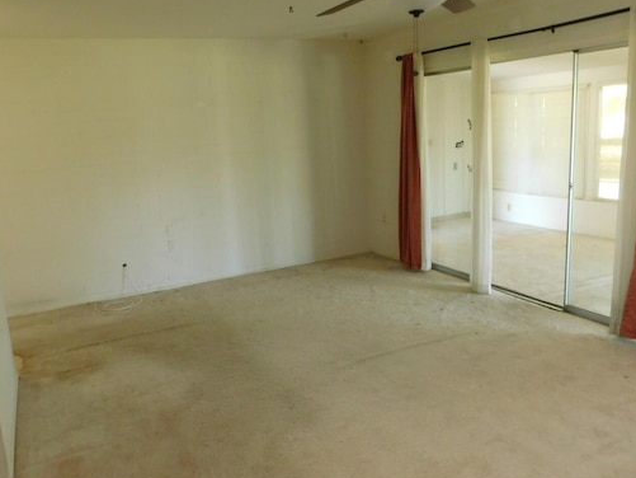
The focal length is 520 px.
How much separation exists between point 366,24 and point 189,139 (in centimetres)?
202

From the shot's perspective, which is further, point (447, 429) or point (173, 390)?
point (173, 390)

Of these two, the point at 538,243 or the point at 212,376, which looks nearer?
the point at 212,376

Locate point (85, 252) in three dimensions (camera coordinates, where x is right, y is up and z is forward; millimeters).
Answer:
(-2210, -127, 4864)

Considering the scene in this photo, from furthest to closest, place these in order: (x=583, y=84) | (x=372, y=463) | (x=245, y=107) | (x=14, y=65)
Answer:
(x=583, y=84) > (x=245, y=107) > (x=14, y=65) > (x=372, y=463)

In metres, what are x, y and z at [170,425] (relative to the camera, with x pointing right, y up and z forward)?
(-0.79, -1.00, 2.79)

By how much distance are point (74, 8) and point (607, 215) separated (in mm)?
5977

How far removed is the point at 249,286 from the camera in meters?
5.22

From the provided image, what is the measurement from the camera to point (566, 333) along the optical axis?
3802 millimetres

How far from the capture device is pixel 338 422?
2.76m

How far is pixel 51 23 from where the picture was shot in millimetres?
3898

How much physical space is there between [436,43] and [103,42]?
10.0 feet

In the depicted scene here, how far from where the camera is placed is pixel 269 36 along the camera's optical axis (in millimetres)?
5159

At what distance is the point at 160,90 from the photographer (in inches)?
195

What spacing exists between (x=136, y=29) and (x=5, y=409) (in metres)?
3.21

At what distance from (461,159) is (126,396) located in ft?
14.5

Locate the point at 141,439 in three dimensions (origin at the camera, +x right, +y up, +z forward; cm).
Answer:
(-91, -103, 267)

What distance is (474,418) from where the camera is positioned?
2756 millimetres

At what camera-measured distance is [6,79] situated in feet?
14.2

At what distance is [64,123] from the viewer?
4599mm

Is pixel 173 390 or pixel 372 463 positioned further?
pixel 173 390

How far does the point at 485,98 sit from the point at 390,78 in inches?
54.8

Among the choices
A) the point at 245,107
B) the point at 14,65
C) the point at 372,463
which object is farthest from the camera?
the point at 245,107
